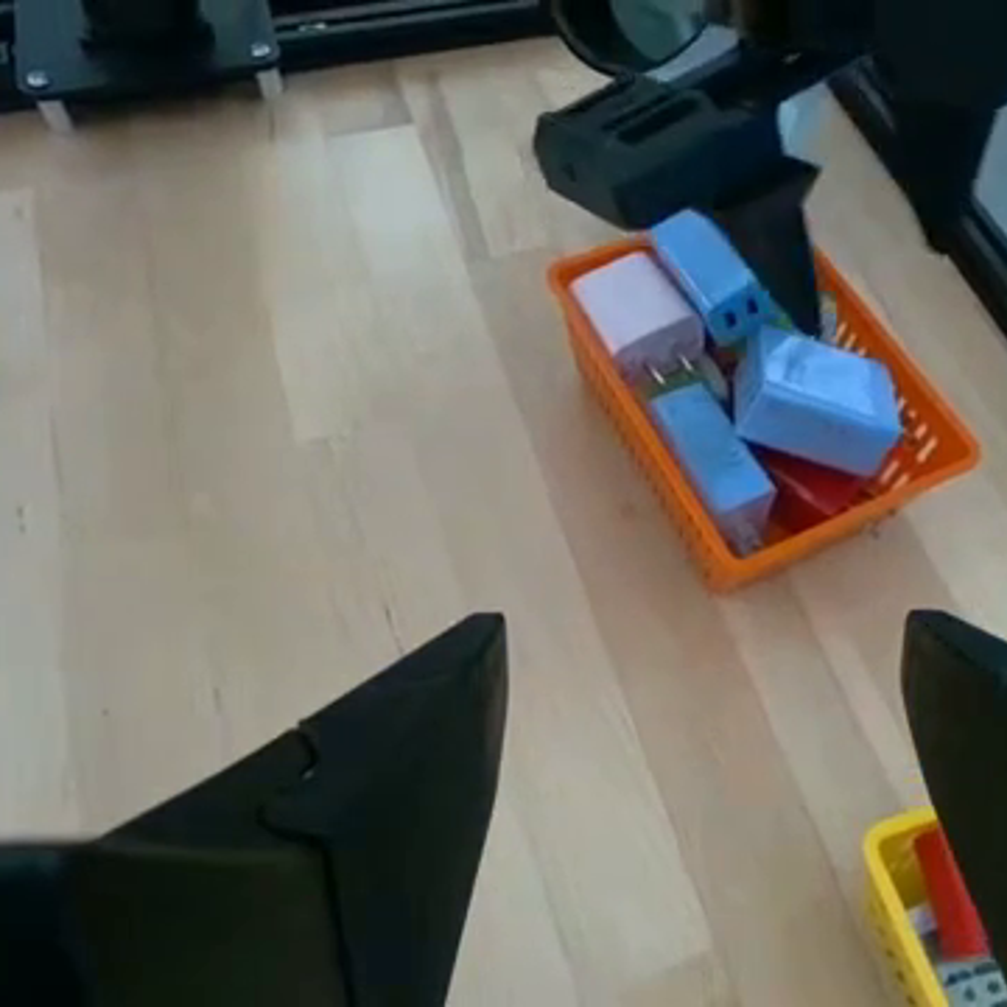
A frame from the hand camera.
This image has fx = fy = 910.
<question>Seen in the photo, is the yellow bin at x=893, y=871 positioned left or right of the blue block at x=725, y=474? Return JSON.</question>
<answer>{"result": "right"}</answer>
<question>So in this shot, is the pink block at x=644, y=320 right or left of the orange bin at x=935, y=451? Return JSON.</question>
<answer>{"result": "left"}</answer>
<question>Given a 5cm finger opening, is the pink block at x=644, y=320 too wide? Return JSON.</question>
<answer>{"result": false}</answer>
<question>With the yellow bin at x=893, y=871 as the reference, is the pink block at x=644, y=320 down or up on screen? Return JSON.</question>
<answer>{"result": "up"}</answer>
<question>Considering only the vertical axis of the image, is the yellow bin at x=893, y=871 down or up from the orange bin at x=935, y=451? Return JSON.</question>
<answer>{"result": "down"}</answer>
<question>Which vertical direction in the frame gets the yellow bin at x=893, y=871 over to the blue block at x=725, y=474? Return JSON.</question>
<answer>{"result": "up"}</answer>
